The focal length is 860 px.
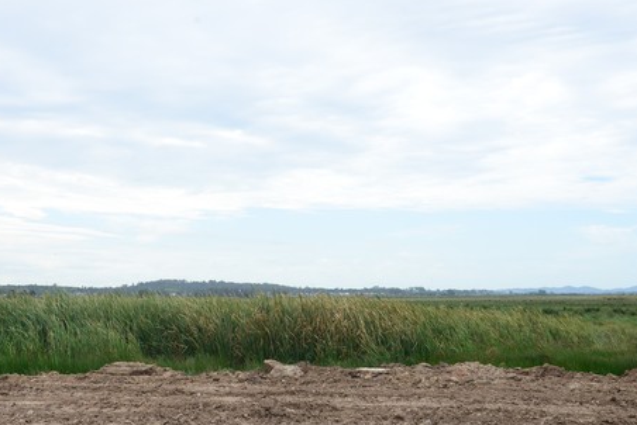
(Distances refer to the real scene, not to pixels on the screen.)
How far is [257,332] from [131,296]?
12.9ft

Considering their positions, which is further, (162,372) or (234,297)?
(234,297)

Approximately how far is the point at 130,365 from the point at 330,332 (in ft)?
14.3

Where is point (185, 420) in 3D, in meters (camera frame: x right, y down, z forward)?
(-1.21, 1.90, 7.68)

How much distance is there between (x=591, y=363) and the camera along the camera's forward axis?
12.5m

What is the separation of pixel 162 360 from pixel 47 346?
2673 millimetres

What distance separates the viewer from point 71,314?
54.2 ft

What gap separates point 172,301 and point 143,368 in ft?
16.9

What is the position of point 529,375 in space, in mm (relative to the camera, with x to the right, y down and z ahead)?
(2698, 2099, 11207)

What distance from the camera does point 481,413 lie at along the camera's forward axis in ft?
26.5

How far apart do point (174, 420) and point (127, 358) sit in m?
6.57

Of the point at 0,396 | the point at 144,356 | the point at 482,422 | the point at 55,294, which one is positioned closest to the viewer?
the point at 482,422

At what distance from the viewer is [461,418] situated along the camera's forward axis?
7835 mm

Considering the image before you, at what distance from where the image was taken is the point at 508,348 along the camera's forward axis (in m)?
15.2

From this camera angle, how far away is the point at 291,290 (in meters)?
17.2

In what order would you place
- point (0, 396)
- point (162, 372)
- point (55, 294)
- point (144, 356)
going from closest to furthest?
point (0, 396), point (162, 372), point (144, 356), point (55, 294)

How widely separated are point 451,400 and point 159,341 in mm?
8304

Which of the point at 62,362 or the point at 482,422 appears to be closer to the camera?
the point at 482,422

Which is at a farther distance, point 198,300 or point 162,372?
point 198,300

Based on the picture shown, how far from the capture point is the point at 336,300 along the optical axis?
1640cm

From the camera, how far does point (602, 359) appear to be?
504 inches

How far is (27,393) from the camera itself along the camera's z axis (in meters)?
9.52

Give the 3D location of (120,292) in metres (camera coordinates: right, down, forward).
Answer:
(-4.44, 1.79, 18.93)
